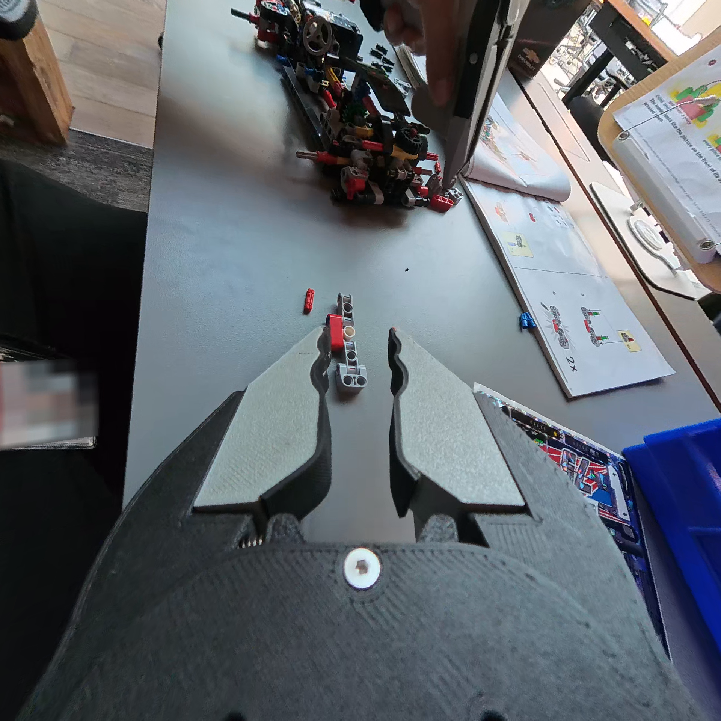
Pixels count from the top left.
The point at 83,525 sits 18.3 cm from the camera.
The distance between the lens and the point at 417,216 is 27.3 cm.
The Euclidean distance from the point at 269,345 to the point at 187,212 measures 9.6 cm.
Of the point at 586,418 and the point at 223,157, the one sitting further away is the point at 586,418.
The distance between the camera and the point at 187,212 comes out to 17.9 cm.
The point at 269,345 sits 16.6 cm from the camera.
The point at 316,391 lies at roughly 9.5 cm from the camera.
